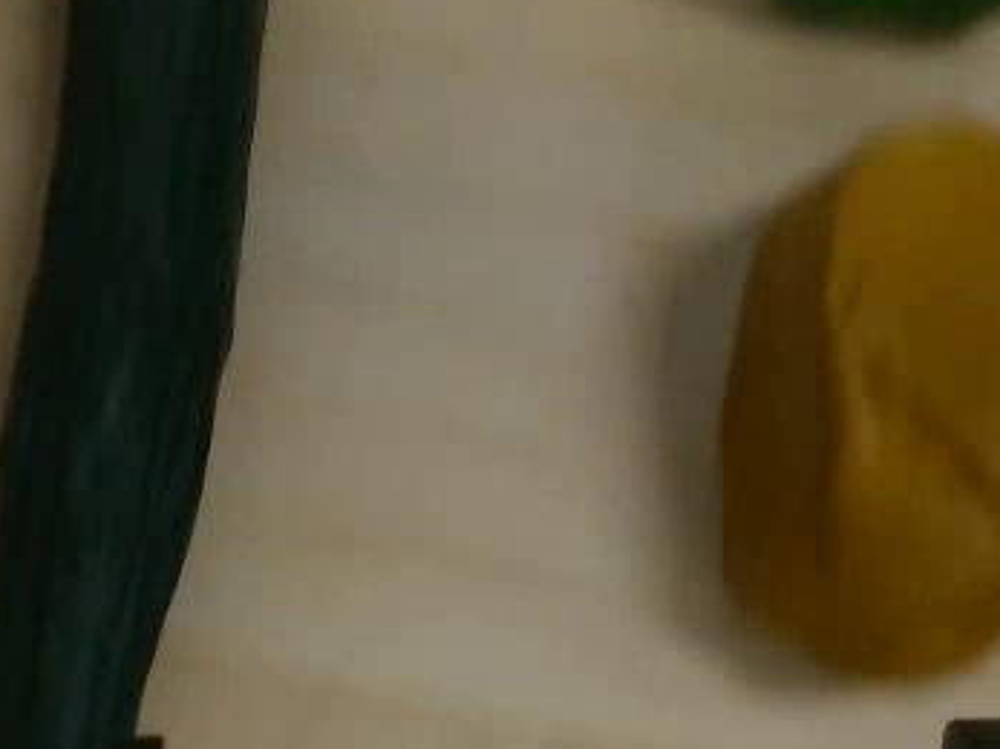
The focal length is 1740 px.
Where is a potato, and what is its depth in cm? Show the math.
Position in the image: (914, 410)
Edges: (916, 125), (916, 681)
Span in the image = 681 - 125 = 556 px
Physical span ≈ 9.3 cm
Distance = focal length · physical span / span in the image = 1740 · 9.3 / 556 = 29.1 cm
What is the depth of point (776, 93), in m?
0.34
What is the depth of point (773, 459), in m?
0.29
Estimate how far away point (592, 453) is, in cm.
31.8
